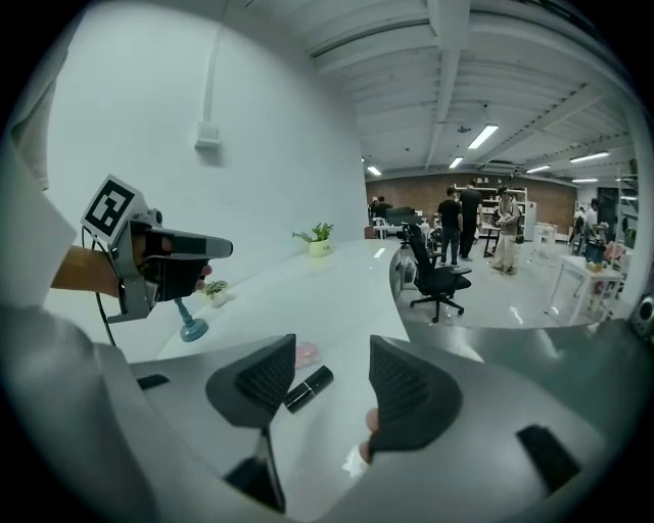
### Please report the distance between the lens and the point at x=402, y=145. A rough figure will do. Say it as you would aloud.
three thousand eighty-four millimetres

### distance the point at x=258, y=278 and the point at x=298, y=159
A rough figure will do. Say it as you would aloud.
seven hundred fifty-one millimetres

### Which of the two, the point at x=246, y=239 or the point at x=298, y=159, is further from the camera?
the point at x=298, y=159

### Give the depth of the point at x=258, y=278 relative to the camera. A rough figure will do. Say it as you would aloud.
six hundred three millimetres

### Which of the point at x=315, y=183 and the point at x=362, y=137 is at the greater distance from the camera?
the point at x=362, y=137

